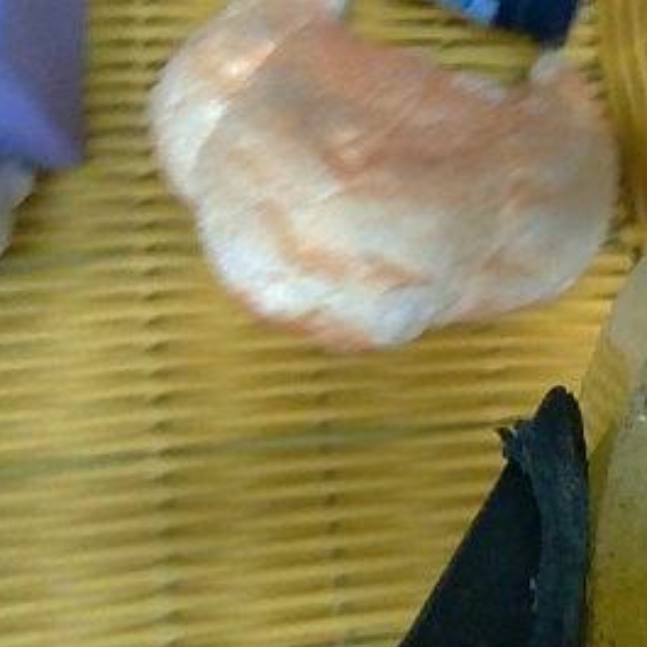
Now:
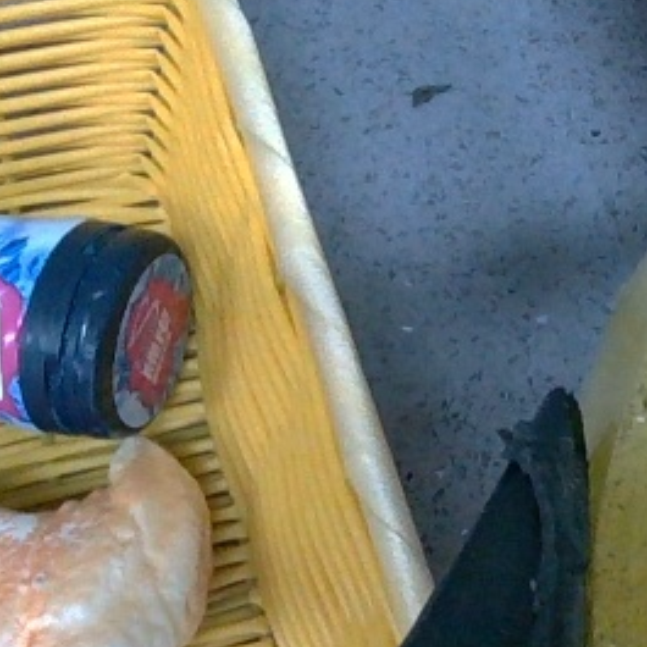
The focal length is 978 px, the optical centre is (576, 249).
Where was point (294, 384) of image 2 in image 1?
out of view
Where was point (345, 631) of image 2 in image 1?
out of view
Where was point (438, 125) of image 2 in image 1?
out of view
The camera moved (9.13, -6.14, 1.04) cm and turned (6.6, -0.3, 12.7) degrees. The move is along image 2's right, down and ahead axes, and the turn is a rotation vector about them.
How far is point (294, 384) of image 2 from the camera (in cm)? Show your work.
Match in image 1: out of view, so can't triangulate
Estimated depth ≈ 20.4 cm
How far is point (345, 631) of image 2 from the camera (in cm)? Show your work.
Match in image 1: out of view, so can't triangulate
Estimated depth ≈ 19.6 cm
